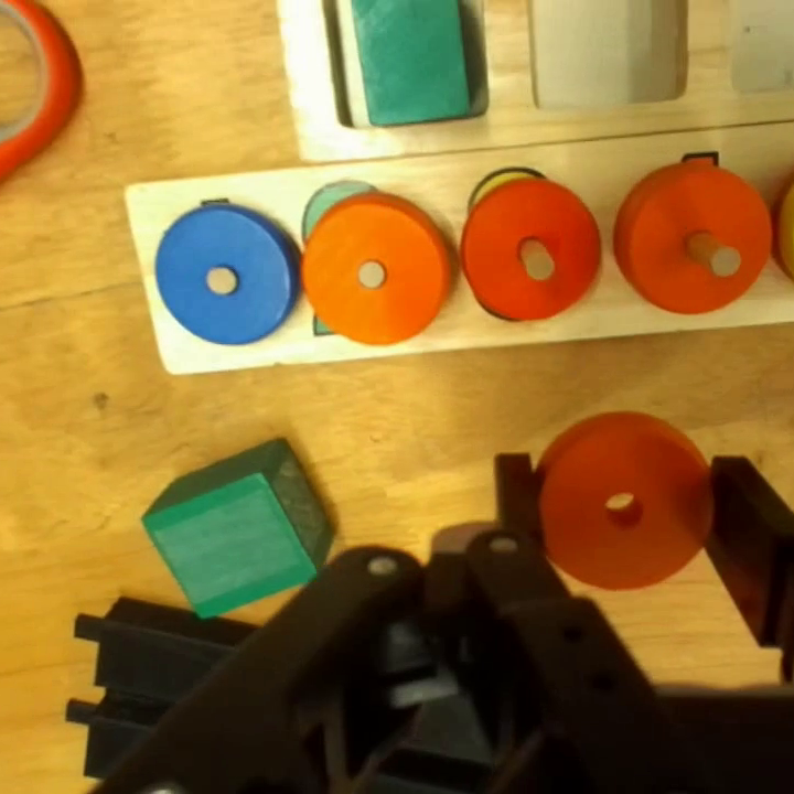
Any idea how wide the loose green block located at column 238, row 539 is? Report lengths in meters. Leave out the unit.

0.048

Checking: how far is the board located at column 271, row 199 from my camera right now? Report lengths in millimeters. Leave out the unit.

218

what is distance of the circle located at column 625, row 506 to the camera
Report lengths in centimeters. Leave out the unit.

17.2

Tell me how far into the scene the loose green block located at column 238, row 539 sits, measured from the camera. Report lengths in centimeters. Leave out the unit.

23.4

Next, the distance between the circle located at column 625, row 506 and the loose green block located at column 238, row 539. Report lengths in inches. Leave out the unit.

4.7

